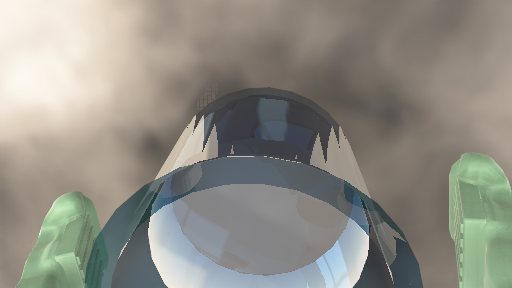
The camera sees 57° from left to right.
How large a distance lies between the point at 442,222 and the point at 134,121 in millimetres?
144

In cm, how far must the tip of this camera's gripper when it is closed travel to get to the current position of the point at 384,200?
6.4

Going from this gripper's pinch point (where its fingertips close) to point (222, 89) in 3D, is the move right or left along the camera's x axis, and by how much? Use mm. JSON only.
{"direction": "left", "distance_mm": 19}

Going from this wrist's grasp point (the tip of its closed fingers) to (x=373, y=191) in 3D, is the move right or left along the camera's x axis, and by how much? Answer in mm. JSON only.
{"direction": "right", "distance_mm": 47}

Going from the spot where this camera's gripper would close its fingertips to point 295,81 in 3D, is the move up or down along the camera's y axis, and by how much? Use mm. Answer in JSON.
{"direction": "up", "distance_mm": 50}

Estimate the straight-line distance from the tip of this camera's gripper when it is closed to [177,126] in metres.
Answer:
0.059

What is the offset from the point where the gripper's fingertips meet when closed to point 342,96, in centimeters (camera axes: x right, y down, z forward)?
(3.1, -4.4, 2.2)

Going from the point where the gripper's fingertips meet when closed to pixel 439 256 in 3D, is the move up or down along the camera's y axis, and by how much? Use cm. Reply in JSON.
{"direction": "down", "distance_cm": 2.7}

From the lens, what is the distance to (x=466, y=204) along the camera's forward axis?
137mm

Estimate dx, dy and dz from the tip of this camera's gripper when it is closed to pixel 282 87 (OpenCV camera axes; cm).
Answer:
(0.6, -4.8, 2.2)

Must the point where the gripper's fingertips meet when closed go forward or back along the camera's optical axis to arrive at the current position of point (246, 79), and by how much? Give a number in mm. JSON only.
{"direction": "forward", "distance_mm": 21}

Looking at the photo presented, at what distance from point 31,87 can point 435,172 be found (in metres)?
0.177

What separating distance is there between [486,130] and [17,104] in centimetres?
19.9

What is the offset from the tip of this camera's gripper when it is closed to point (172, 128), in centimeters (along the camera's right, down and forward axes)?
(-4.1, -3.1, 3.0)

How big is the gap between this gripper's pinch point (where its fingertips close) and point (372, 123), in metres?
0.060

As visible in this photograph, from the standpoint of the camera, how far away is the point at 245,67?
0.194 m

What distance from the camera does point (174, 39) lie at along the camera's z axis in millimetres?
192

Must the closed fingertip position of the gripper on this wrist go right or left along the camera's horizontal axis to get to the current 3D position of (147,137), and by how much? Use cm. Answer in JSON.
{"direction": "left", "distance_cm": 5.2}

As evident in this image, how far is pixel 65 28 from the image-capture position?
0.631 ft

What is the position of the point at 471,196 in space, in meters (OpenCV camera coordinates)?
(0.064, 0.016, 0.141)
